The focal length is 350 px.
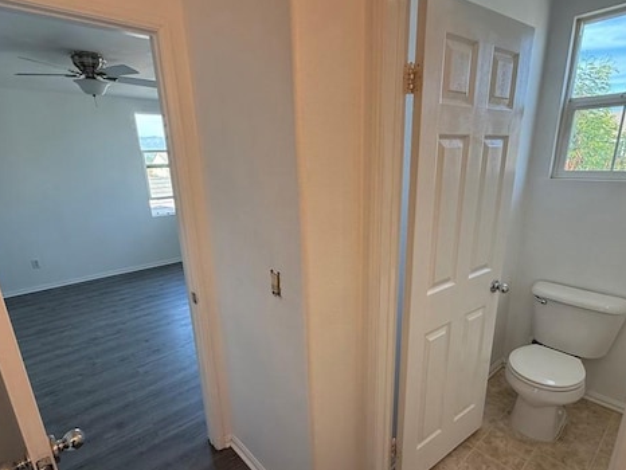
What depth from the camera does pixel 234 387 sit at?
1.75m

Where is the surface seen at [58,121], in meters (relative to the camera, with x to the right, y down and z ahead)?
(-3.08, -1.35, 4.46)

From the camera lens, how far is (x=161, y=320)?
3.53 m

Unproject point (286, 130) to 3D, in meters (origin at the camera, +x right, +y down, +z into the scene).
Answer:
(-0.07, -0.30, 1.06)

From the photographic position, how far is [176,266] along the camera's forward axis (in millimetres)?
5397

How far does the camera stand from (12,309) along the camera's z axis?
12.8ft

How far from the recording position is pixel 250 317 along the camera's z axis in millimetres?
1469

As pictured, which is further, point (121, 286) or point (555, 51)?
point (121, 286)

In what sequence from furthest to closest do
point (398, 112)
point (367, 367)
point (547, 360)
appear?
point (547, 360)
point (367, 367)
point (398, 112)

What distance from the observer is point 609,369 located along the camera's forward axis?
2.05 m

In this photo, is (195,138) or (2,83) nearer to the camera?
(195,138)

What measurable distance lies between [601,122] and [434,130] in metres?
1.43

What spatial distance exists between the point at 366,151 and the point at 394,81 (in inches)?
8.6

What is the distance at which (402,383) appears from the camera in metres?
1.41

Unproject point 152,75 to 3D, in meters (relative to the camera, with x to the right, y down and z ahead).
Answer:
(-1.64, -1.61, 3.80)

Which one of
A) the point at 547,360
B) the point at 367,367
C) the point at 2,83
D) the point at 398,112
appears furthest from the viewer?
the point at 2,83

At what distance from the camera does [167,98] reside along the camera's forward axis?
148cm

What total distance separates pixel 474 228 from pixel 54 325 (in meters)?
3.91

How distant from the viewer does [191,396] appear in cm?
232

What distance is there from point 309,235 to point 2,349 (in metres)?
0.77

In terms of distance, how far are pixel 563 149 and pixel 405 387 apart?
173 centimetres

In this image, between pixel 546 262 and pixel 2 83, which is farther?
pixel 2 83

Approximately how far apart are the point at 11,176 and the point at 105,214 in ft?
3.39
